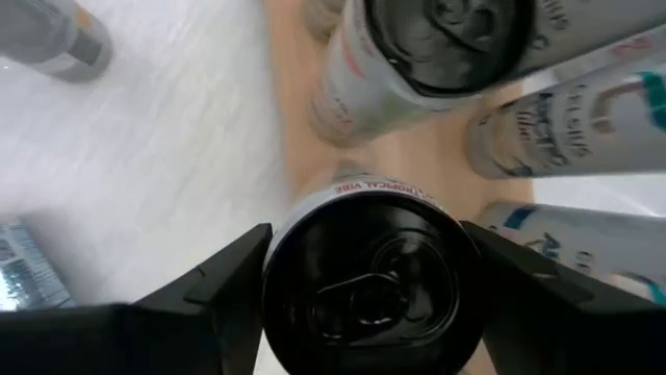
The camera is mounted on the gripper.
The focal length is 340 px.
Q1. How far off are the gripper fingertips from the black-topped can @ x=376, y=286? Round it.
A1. Roughly 1 inch.

